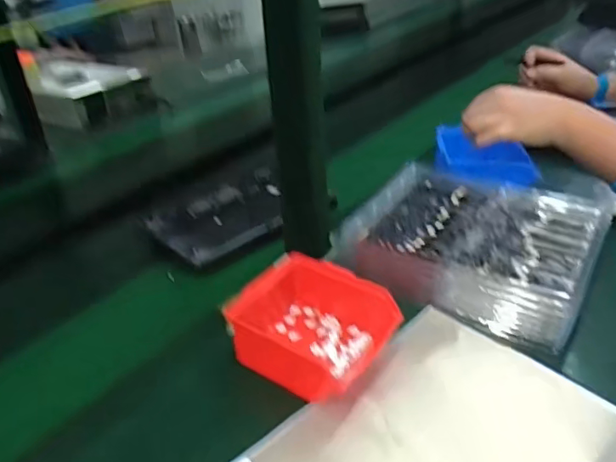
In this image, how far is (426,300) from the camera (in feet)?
1.994

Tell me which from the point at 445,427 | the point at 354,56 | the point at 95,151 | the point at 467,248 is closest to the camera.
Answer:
the point at 445,427

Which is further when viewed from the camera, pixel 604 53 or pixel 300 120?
pixel 604 53

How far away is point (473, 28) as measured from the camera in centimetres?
235.2

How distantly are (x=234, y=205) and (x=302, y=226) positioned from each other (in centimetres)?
19.4

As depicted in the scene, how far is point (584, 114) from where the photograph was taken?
0.749m

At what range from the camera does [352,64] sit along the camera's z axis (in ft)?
6.546

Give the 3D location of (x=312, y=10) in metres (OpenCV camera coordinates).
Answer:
(0.004, -0.221, 0.543)

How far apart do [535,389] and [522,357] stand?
0.038m

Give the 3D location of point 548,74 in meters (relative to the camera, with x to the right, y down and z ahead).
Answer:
(0.455, -0.297, 1.055)

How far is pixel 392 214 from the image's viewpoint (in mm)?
679

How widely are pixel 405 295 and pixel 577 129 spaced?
1.118ft

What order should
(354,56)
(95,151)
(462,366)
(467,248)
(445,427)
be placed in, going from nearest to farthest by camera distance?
(445,427) < (462,366) < (467,248) < (95,151) < (354,56)

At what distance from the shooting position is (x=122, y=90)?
1.235 metres

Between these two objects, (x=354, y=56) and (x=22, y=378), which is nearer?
(x=22, y=378)

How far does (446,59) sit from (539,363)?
1.960 metres

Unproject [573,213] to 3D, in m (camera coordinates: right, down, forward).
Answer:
(0.322, -0.021, 0.677)

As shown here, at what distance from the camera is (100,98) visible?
3.919 ft

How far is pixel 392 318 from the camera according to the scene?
54.8cm

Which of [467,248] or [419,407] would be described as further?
[467,248]

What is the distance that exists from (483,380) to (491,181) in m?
0.326

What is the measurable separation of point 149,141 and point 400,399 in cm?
99.5

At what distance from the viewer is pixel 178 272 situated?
67.4 cm
